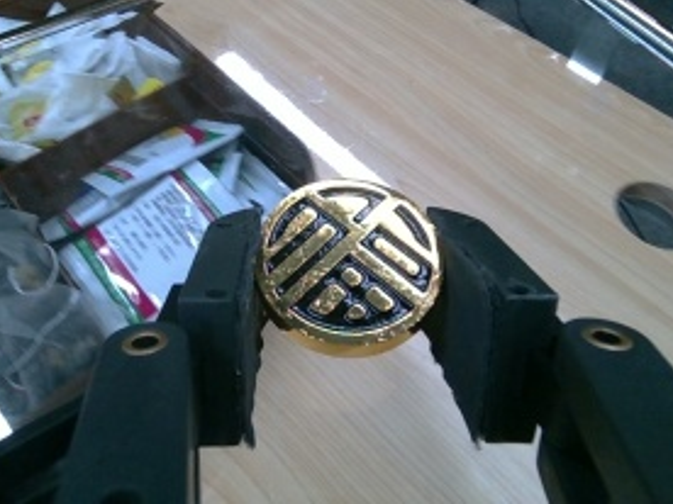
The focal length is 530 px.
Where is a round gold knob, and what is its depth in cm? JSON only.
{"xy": [349, 259], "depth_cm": 8.9}
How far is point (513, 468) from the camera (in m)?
0.24
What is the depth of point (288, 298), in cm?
8.5
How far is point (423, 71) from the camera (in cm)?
39.1
